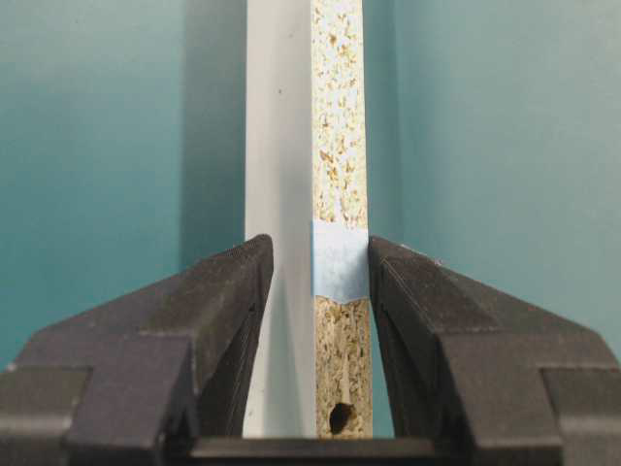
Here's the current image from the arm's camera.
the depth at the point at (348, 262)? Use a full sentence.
In camera coordinates, the point at (348, 262) has a depth of 0.14 m.
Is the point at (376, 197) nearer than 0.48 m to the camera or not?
yes
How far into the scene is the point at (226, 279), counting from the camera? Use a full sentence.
The point at (226, 279) appears at a camera distance of 0.11 m.
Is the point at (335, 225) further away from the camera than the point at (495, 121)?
no
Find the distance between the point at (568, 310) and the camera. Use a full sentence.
The range from the camera to the point at (568, 310) is 0.20 m.
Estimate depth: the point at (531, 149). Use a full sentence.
The camera depth at the point at (531, 149) is 0.20 m.
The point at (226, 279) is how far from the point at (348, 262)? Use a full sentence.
The distance from the point at (348, 262) to the point at (226, 279) is 0.04 m.
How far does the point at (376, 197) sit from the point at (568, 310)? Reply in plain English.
Straight-line distance, the point at (568, 310) to the point at (376, 197): 0.07 m.
